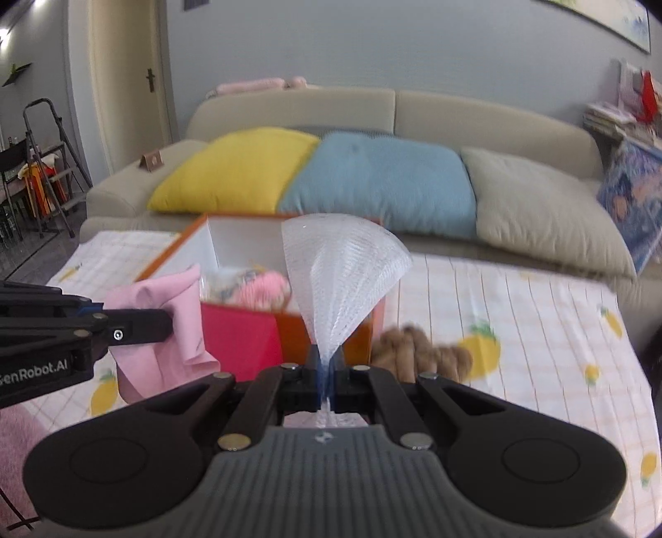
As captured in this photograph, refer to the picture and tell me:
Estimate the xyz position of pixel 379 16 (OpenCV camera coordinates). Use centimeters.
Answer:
(23.6, -116.7, 99.6)

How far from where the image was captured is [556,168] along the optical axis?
978 millimetres

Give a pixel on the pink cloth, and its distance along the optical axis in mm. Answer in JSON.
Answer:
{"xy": [188, 324], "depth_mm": 168}

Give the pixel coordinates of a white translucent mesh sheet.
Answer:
(344, 269)

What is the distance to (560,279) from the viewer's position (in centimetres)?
49.0

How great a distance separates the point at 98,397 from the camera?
1.081 ft

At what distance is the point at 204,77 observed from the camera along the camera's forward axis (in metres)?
1.33

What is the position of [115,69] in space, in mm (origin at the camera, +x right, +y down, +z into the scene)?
(-1795, -1789, 1720)

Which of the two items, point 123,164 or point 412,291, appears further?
point 123,164

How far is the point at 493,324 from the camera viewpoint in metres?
0.43

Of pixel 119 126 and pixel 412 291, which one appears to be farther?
pixel 119 126

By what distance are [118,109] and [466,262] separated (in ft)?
9.48

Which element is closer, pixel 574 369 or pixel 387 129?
pixel 574 369

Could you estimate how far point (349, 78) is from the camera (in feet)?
3.98

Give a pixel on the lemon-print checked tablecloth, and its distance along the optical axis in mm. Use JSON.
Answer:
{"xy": [517, 323], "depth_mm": 428}

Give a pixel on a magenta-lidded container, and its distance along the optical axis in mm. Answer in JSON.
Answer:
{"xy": [240, 335], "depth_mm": 274}

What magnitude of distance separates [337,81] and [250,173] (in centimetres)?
88.9

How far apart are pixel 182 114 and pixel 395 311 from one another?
1.72 meters

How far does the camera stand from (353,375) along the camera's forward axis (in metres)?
0.10

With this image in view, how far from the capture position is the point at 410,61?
109.7 centimetres

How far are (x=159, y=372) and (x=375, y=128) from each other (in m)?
1.21

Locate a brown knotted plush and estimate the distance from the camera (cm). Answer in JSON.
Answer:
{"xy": [422, 352], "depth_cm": 33.5}
